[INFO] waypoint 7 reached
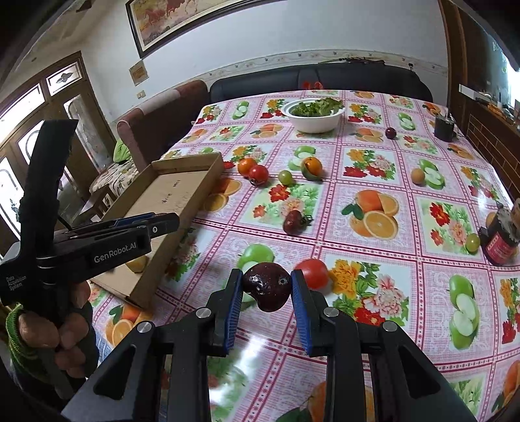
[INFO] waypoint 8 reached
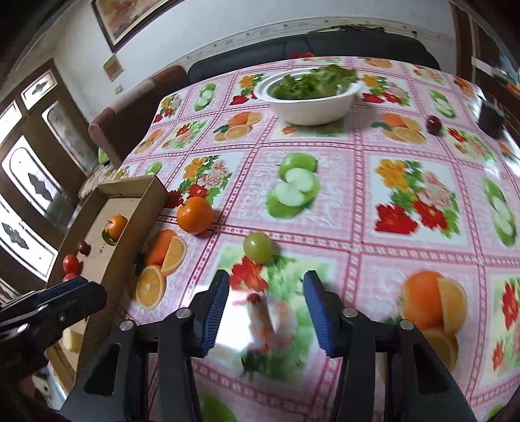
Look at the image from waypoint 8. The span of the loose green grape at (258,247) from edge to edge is 0.022 m.
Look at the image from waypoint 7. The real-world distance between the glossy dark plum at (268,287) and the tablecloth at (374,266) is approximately 0.137 m.
